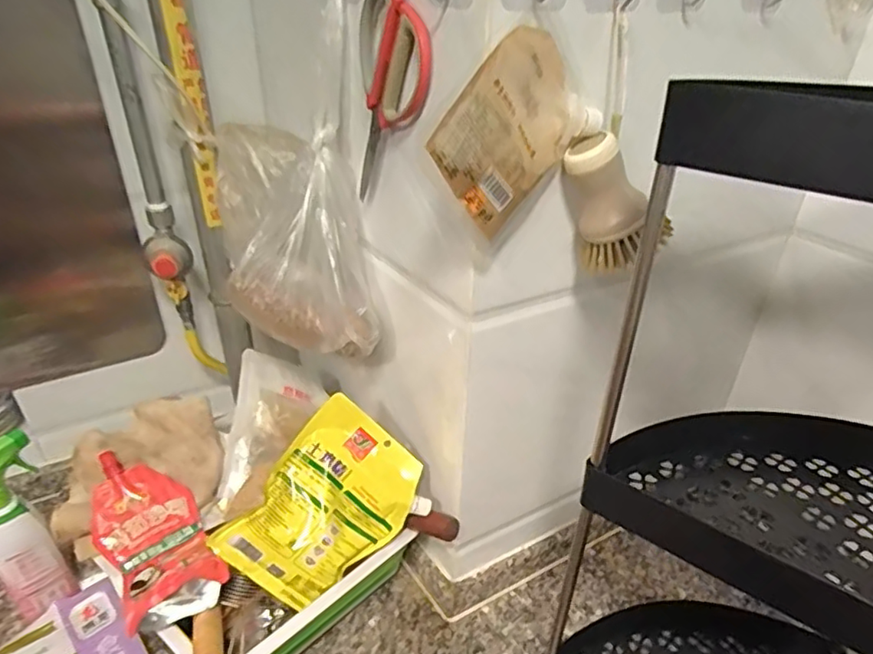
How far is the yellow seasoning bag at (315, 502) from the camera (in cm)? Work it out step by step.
Edge pixels: (390, 434), (259, 587)
Physical span ≈ 21.5 cm
Apparent span = √((390 - 259)² + (587 - 434)²) = 201 px
Focal length ≈ 600 px
Depth = focal length · physical span / apparent span = 600 · 21.5 / 201 = 64.2 cm
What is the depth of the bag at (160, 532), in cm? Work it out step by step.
Edge pixels: (103, 451), (173, 623)
Physical span ≈ 19.4 cm
Apparent span = √((173 - 103)² + (623 - 451)²) = 186 px
Depth = focal length · physical span / apparent span = 600 · 19.4 / 186 = 62.6 cm
